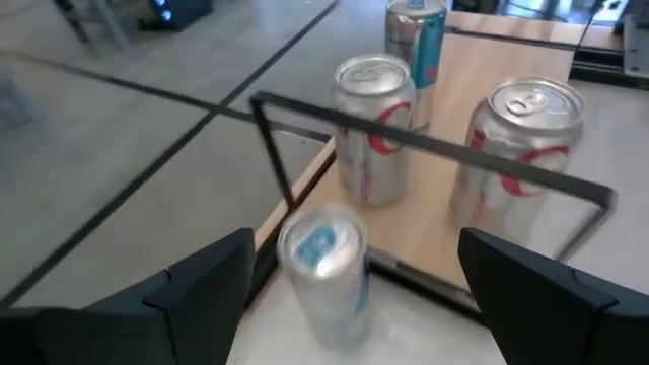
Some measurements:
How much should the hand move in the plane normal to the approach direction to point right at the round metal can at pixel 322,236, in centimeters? 1.3 cm to the left, 3.9 cm down
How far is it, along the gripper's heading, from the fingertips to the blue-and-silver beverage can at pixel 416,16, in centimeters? 20.7 cm
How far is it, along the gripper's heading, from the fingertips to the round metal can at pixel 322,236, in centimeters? 7.6 cm
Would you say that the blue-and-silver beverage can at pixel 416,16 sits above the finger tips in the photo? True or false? True
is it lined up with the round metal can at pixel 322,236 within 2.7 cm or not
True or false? False
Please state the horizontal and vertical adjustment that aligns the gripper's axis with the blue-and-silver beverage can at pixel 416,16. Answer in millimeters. 63 mm to the right, 95 mm up
